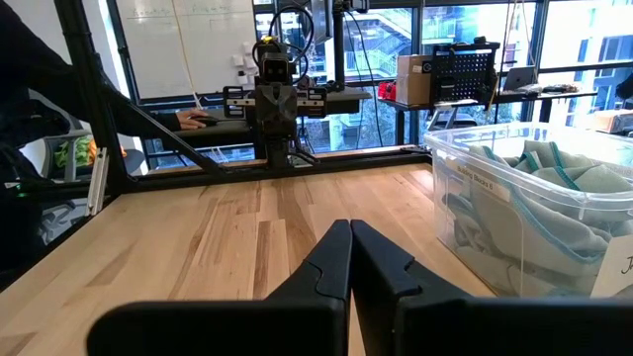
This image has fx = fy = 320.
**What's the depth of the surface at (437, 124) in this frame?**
About 3360 millimetres.

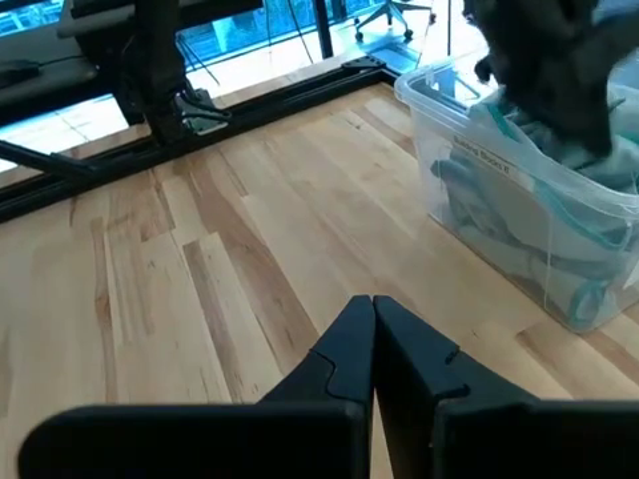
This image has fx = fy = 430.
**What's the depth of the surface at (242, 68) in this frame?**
About 3320 millimetres.

